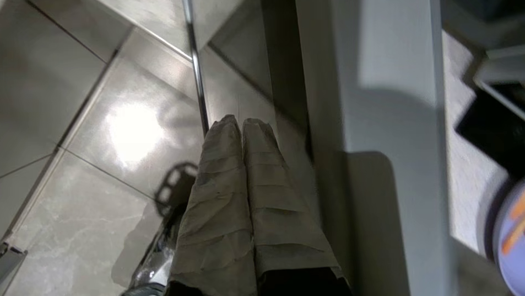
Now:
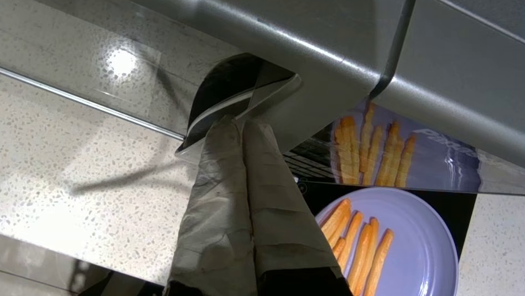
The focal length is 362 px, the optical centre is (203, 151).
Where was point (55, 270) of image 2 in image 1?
[146, 179]
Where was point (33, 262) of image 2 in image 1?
[128, 167]
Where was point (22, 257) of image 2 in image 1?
[119, 161]
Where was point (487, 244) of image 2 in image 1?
out of view
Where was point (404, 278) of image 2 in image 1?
out of view
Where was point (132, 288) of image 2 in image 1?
hidden
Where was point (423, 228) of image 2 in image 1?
out of view
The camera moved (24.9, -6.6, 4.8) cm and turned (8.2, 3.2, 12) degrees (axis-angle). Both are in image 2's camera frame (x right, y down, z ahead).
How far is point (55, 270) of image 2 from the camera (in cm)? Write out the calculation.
Same point in image 1: (146, 179)
Lens distortion: small
Corrected for the turn = (146, 179) rotated by (-8.2, -3.2, -12) degrees = (136, 246)
Parallax in x = 136 - 55 = 81 px
Pixels from centre = 136 - 203 = -67 px
Depth = (focal length * move right - pixels from centre * move ahead) / parallax = (362 * 24.9 - (-67) * 4.8) / 81 = (9013.8 - (-321.6)) / 81 = 9335.4 / 81 = 115.3 cm
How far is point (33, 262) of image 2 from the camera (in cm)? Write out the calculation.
Same point in image 1: (128, 167)
Lens distortion: small
Corrected for the turn = (128, 167) rotated by (-8.2, -3.2, -12) degrees = (116, 238)
Parallax in x = 116 - 33 = 83 px
Pixels from centre = 116 - 203 = -87 px
Depth = (focal length * move right - pixels from centre * move ahead) / parallax = (362 * 24.9 - (-87) * 4.8) / 83 = (9013.8 - (-417.6)) / 83 = 9431.4 / 83 = 113.6 cm
